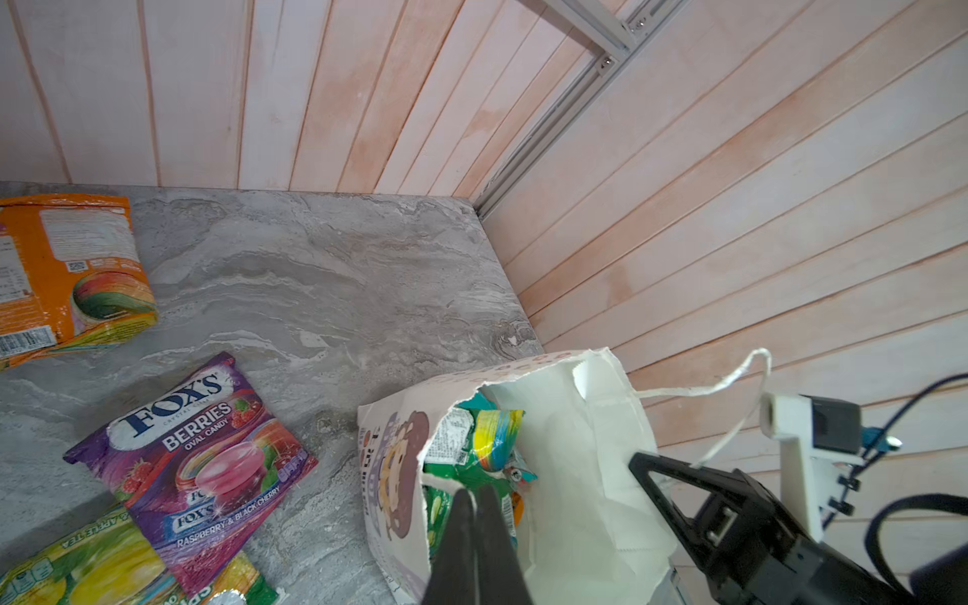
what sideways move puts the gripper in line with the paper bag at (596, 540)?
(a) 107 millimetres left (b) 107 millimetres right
(b)
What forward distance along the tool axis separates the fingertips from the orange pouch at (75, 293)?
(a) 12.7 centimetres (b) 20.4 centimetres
(b)
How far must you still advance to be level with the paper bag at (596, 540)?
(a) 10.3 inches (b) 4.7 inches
(b)
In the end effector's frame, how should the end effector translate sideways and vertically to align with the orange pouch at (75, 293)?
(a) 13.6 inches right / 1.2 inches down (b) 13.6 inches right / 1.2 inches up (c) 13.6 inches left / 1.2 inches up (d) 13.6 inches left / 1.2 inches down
(d)
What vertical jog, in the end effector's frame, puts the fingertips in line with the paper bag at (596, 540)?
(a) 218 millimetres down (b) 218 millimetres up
(a)
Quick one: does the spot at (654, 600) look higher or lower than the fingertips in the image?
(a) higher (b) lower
(b)
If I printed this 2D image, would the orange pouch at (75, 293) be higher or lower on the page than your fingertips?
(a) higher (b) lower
(a)
